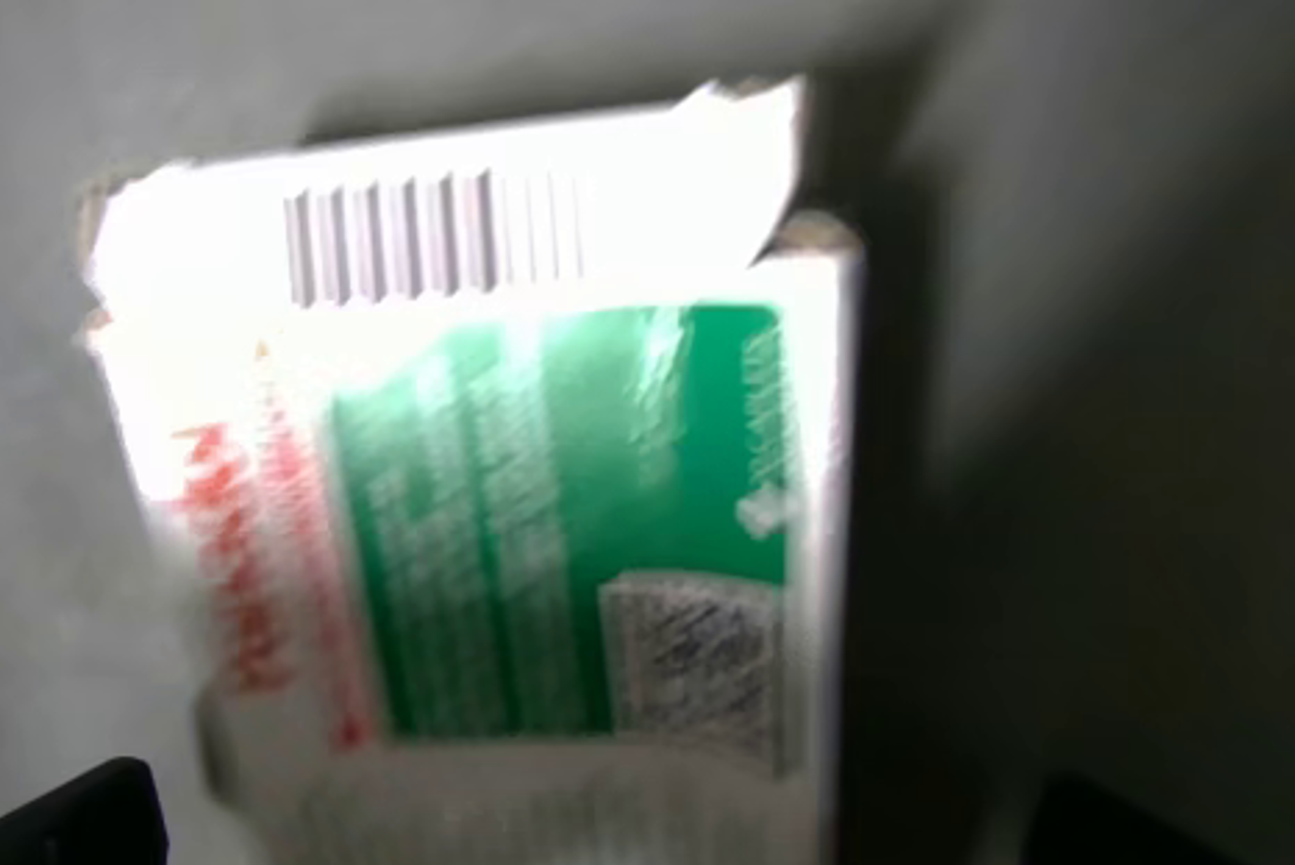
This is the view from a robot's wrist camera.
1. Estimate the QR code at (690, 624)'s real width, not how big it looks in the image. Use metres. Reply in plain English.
For the QR code at (690, 624), the width is 0.012 metres.
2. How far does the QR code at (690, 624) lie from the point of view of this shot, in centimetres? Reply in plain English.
The QR code at (690, 624) appears at a camera distance of 6.4 centimetres.
